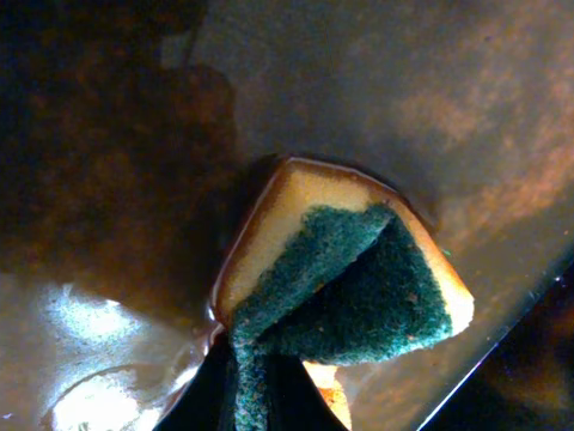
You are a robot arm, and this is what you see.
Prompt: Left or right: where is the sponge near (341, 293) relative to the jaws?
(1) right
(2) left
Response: 1

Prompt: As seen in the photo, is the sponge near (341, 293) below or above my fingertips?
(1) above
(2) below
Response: 1

